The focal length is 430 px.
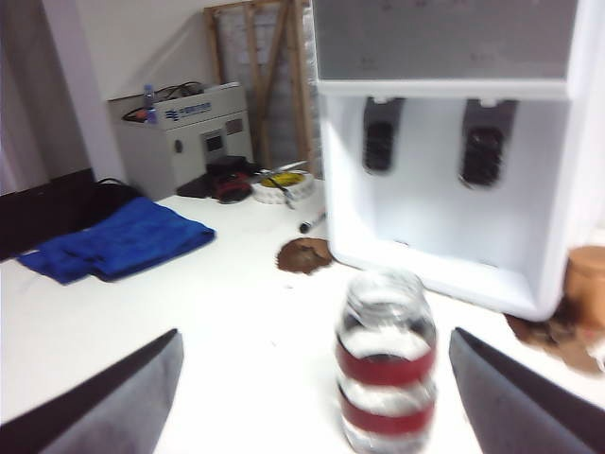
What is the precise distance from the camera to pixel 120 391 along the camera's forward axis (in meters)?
0.078

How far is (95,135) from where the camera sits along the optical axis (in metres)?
2.222

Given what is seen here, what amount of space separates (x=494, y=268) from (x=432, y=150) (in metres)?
0.144

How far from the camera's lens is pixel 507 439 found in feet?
0.218

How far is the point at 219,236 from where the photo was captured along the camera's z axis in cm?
66.0

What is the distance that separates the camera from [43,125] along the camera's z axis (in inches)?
128.91

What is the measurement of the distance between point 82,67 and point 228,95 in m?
0.680

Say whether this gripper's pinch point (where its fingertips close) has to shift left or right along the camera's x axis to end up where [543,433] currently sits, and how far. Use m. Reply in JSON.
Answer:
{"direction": "right", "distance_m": 0.044}

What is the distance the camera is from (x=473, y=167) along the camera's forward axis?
1.252ft

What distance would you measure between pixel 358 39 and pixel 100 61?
198.4 cm

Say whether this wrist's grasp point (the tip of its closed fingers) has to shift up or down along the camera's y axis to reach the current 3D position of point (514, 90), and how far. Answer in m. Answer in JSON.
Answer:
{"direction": "up", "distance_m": 0.139}

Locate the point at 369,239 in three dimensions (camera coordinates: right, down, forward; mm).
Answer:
(79, 17, 552)

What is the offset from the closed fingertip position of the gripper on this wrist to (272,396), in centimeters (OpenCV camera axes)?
(-2.1, 10.6, 26.6)

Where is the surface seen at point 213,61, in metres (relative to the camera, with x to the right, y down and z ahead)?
(-0.565, -0.979, 2.572)

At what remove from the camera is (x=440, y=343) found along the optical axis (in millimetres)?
403

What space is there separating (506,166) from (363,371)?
258mm

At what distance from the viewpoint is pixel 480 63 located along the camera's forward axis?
333 mm

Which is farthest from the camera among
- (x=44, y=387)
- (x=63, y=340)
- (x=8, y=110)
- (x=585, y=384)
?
(x=8, y=110)

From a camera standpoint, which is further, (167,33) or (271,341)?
(167,33)

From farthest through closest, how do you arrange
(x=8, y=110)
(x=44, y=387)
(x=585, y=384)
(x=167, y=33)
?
(x=8, y=110), (x=167, y=33), (x=44, y=387), (x=585, y=384)

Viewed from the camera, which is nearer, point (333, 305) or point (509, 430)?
point (509, 430)

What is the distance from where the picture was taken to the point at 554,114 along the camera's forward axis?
35.0 cm

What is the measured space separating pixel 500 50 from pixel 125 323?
1.465 feet

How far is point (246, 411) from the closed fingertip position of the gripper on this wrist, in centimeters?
28.2

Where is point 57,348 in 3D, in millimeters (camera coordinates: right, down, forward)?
(-261, 127, 450)

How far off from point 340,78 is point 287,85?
2.028 m
